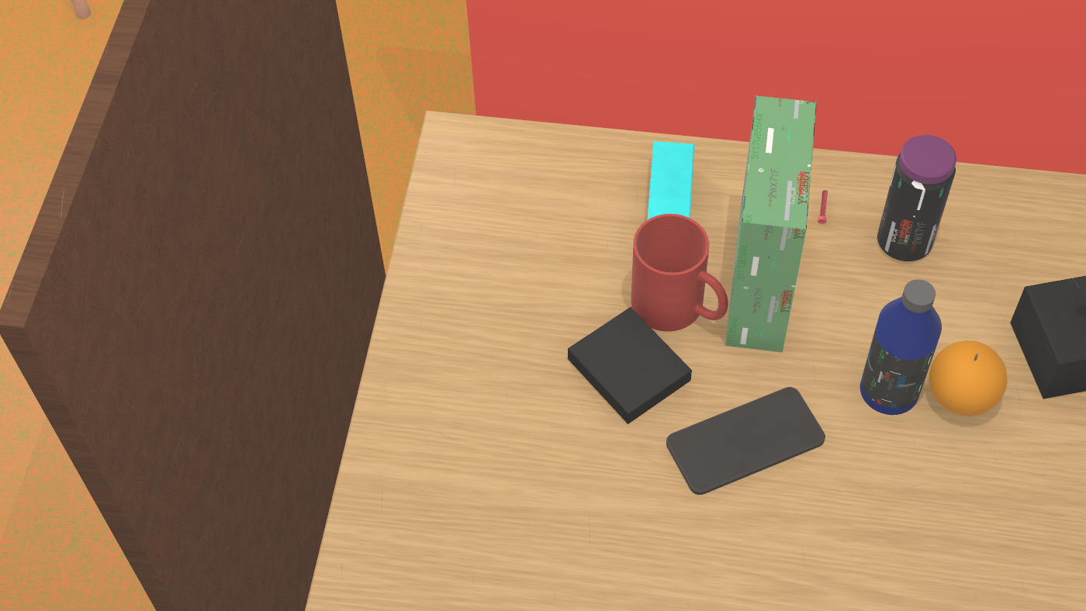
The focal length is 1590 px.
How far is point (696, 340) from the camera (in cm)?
170.6
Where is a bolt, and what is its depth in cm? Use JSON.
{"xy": [823, 208], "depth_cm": 179.1}
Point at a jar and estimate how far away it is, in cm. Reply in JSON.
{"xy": [917, 198], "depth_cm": 165.8}
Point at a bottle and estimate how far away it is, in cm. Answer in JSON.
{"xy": [901, 350], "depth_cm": 155.0}
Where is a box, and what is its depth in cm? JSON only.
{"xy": [629, 364], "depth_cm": 166.4}
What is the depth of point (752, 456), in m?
1.617
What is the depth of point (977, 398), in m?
1.597
